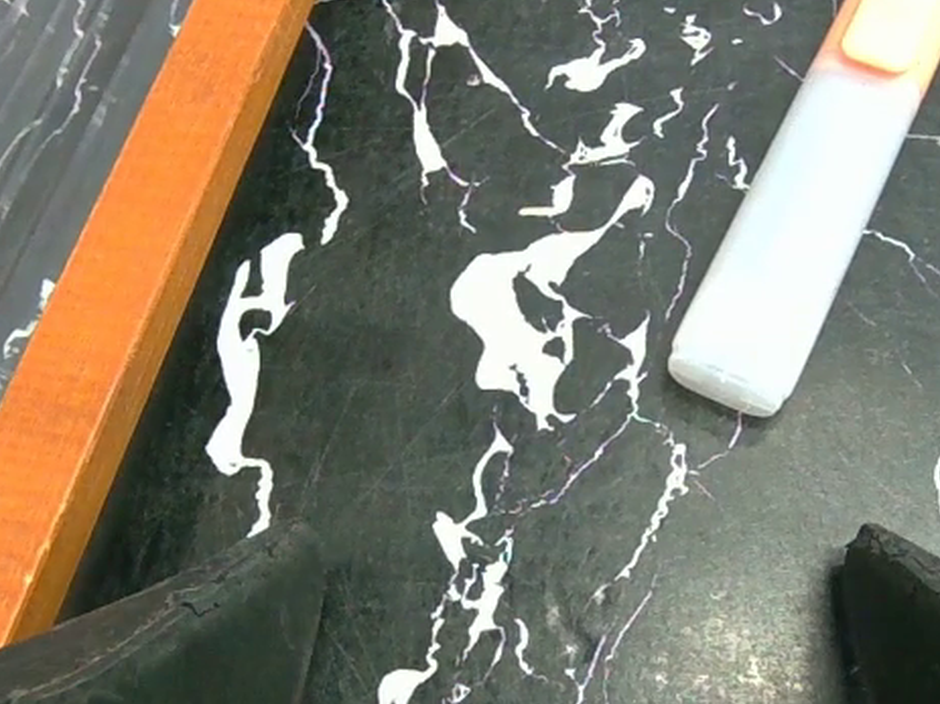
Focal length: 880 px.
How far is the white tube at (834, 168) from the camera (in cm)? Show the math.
True size: about 2.3 cm
Edges: (773, 140), (882, 190)
Size in pixels = sqrt((882 - 773)^2 + (190 - 140)^2) = 120 px
Depth = focal length * true size / size in pixels = 880 * 2.3 / 120 = 16.9 cm
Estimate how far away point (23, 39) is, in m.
0.199
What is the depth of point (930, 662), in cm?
11.2
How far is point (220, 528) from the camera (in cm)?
16.1
